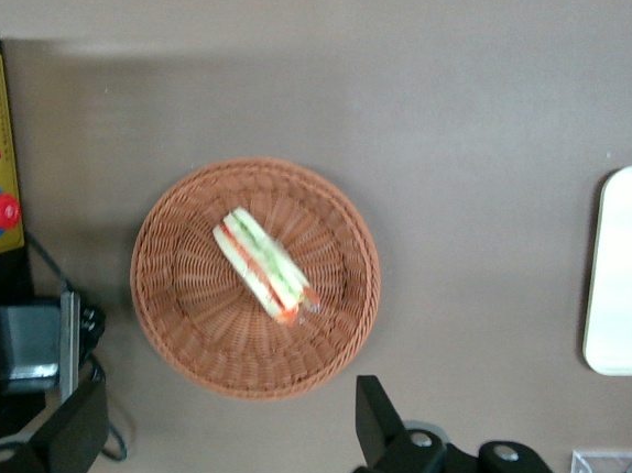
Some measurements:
[INFO] the round wicker basket width across: 29 centimetres
[INFO] the round wicker basket camera depth: 55 centimetres
